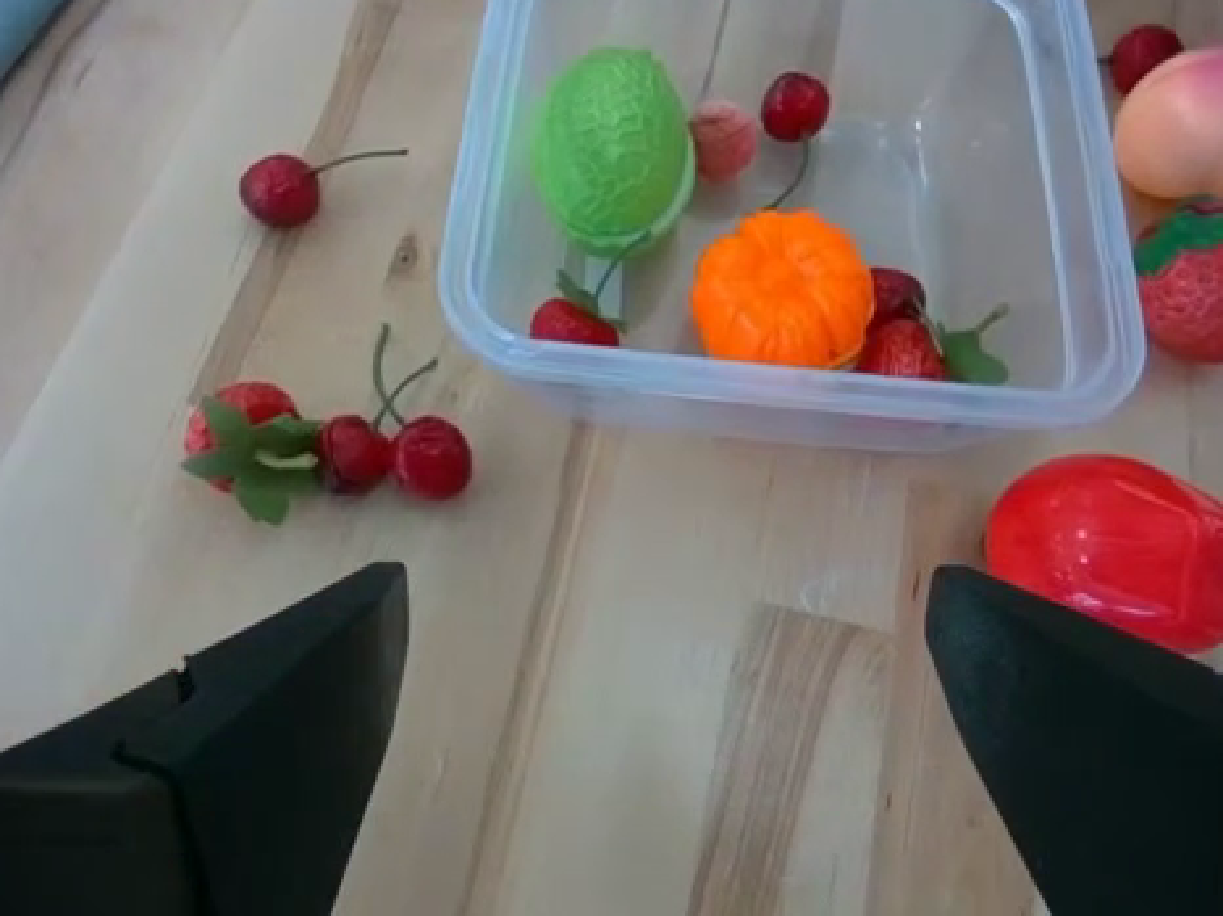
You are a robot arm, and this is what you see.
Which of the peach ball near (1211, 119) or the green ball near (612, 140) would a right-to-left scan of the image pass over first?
the peach ball
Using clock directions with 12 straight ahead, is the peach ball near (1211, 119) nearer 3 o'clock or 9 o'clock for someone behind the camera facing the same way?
3 o'clock
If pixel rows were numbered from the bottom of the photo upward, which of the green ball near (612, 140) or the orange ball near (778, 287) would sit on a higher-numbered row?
the green ball
